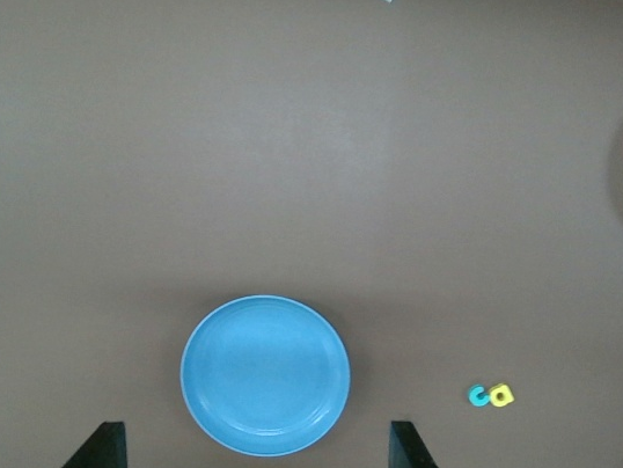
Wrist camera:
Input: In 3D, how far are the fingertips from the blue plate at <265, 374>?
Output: ~15.2 in
